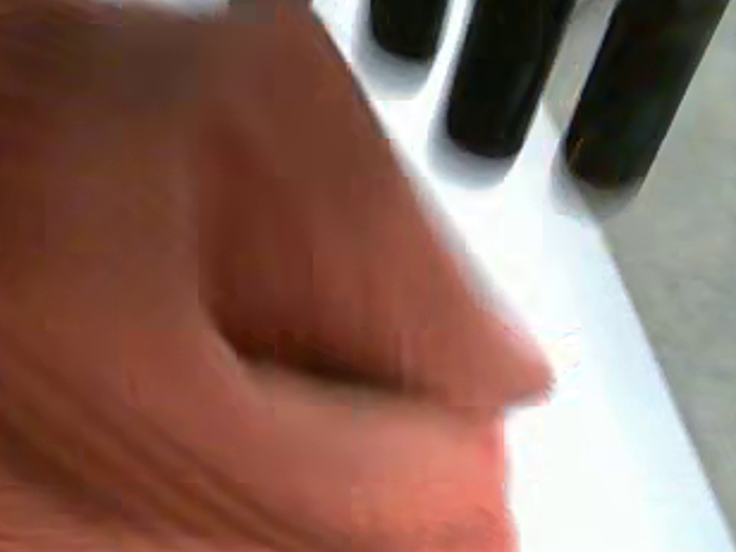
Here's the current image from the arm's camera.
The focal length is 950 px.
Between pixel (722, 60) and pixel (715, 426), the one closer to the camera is pixel (715, 426).
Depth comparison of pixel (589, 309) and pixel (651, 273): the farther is pixel (651, 273).
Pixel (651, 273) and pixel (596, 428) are 26.0 centimeters apart.
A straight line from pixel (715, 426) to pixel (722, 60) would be 28.9 centimeters long.
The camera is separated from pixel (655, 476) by 52.9 centimeters.
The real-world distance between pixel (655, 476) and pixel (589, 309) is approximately 10.9 centimeters.
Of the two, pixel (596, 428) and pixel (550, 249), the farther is pixel (550, 249).
